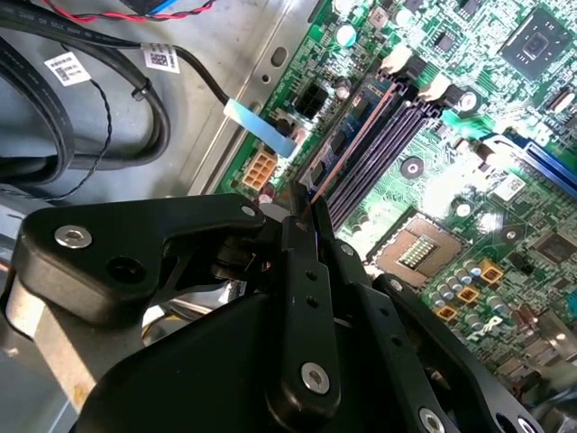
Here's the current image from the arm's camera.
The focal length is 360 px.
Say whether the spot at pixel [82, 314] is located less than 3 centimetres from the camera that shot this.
No
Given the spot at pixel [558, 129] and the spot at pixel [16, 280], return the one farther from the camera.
spot at pixel [558, 129]
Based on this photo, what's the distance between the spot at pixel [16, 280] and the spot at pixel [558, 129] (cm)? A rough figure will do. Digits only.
22
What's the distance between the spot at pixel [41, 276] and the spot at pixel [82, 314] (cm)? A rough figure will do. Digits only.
1
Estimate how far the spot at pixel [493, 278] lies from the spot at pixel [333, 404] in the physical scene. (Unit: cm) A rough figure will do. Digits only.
19
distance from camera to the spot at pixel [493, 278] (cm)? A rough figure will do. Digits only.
21
